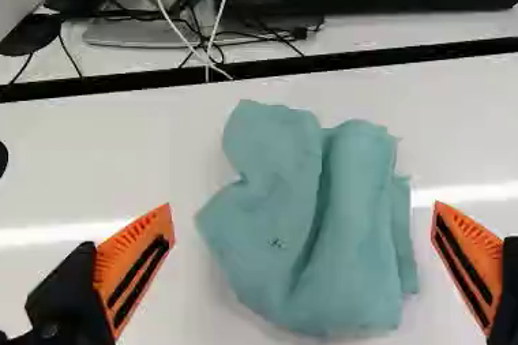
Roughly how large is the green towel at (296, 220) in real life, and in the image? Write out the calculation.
Physical size ~ 19.5 cm
Edge pixels: (207, 204), (410, 241)
Size in the image = sqrt((410 - 207)**2 + (241 - 204)**2) = 206 px
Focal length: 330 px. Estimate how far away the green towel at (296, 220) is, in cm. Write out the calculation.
Distance from the camera = focal length * physical size / size in the image = 330 * 19.5 / 206 = 31.2 cm
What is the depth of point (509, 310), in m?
0.113
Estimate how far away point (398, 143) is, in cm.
36.8
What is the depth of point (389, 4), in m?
0.473
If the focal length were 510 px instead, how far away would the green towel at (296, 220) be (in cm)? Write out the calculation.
Distance from the camera = focal length * physical size / size in the image = 510 * 19.5 / 206 = 48.3 cm
